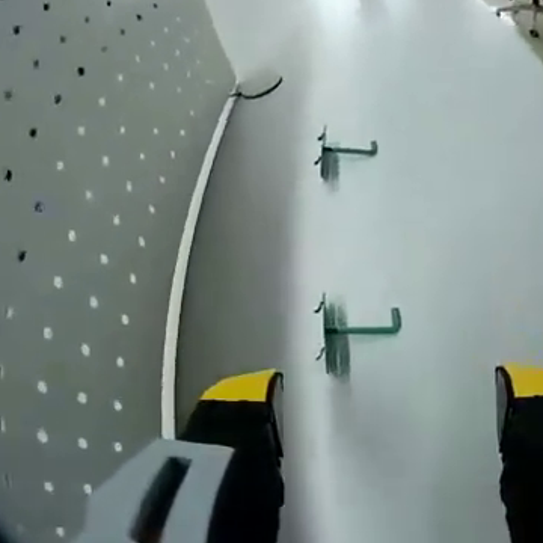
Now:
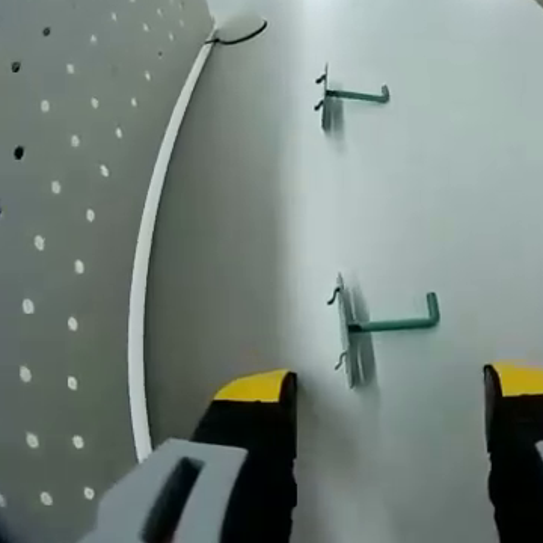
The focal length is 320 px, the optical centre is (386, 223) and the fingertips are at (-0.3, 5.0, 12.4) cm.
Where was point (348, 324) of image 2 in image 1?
[326, 328]
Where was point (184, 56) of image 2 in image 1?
[211, 109]
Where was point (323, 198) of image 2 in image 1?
[320, 234]
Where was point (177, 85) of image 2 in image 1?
[206, 137]
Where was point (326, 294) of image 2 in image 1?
[314, 305]
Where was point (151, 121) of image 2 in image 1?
[186, 168]
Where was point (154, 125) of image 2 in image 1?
[188, 172]
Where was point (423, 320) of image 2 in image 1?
[387, 328]
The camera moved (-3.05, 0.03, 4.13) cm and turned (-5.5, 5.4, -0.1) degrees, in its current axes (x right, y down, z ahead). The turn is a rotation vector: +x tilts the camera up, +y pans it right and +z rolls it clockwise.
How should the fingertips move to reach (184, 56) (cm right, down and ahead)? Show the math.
In image 1: (211, 109)
Lens distortion: too large to triangulate
Estimated depth ≈ 19.6 cm
Right of the camera ≈ -16.5 cm
Down from the camera ≈ -13.7 cm
Offset = (right, down, depth) − fingertips = (-16.5, -13.7, 19.6) − (-0.3, 5.0, 12.4) = (-16.2, -18.7, 7.2) cm
Between the fingers? no
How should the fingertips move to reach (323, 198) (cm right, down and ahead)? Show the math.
In image 1: (320, 234)
Lens distortion: small
Without the rotation = (320, 234) rotated by (5.5, -5.4, 0.1) degrees = (288, 203)
Disparity in x = 288 − 323 = -35 px
Pixels from centre = 288 − 386 = -98 px
Depth = (focal length × move right − pixels from centre × move ahead) ÷ disparity = (320 × (-3.05) − (-98) × 4.13) ÷ (-35) = (-976 − (-404.74)) ÷ (-35) = -571.26 ÷ (-35) = 16.3 cm
Right of the camera = (x − centre x) × depth ÷ focal length = (323 − 386) × 16.3 ÷ 320 = -3.2 cm
Down from the camera = (y − centre y) × depth ÷ focal length = (198 − 223) × 16.3 ÷ 320 = -1.3 cm
Offset = (right, down, depth) − fingertips = (-3.2, -1.3, 16.3) − (-0.3, 5.0, 12.4) = (-2.9, -6.3, 3.9) cm
Between the fingers? no
